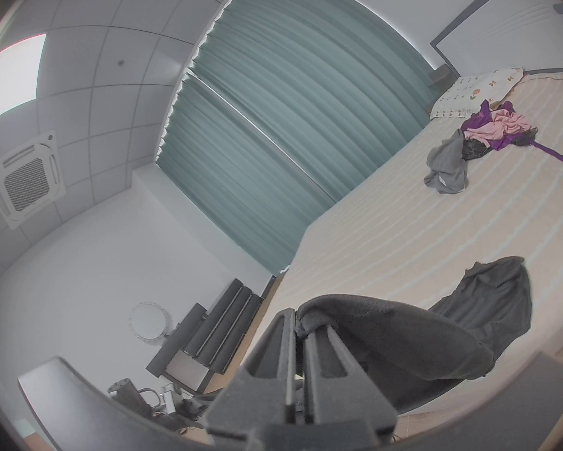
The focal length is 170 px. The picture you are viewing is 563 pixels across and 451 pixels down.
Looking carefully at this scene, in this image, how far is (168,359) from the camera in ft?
4.622

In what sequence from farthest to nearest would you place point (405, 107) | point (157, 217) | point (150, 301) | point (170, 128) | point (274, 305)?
point (157, 217) > point (170, 128) > point (150, 301) > point (405, 107) > point (274, 305)

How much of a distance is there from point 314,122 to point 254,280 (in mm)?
2329

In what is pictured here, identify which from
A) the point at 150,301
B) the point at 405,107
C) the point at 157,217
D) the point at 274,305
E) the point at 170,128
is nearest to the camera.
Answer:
the point at 274,305

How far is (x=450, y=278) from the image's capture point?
284 millimetres

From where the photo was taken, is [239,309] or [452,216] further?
[239,309]

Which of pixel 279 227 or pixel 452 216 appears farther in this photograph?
pixel 279 227

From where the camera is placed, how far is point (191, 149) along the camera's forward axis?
2219 millimetres

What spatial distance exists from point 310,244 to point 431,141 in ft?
3.609

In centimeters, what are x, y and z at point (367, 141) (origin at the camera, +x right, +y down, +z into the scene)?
(82.8, -81.8, 147.0)

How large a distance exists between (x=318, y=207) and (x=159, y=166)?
2.777 metres

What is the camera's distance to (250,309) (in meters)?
2.353

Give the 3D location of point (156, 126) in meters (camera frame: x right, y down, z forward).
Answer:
(-1.876, -1.433, 2.062)

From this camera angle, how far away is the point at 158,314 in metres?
1.858

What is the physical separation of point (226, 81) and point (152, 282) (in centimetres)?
266.2

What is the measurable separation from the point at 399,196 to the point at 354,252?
13.93 inches

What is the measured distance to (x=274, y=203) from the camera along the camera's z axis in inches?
87.13

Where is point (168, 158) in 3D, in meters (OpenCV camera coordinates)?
(-1.846, -1.062, 2.457)

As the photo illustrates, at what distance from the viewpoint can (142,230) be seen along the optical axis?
222.5cm

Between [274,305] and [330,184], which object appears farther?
[330,184]

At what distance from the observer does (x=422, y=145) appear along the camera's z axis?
842 millimetres

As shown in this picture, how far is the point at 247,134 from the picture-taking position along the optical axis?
6.084 feet

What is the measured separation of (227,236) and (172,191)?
1.188m
